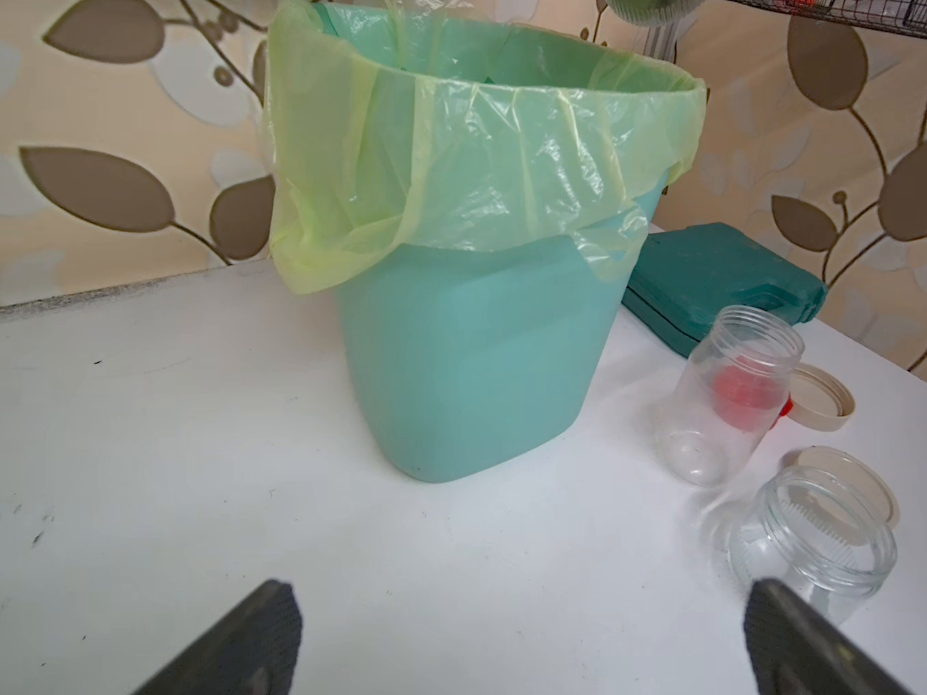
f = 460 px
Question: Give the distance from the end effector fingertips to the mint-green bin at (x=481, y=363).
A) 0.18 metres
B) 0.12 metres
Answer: A) 0.18 metres

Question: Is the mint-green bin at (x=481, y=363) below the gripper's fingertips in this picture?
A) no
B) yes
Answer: A) no

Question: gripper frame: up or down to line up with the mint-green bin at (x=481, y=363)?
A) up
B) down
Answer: B) down

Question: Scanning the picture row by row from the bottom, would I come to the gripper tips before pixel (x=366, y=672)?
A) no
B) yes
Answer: A) no

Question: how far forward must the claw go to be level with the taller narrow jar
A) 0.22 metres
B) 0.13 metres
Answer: A) 0.22 metres

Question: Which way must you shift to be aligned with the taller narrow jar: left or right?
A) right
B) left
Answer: A) right

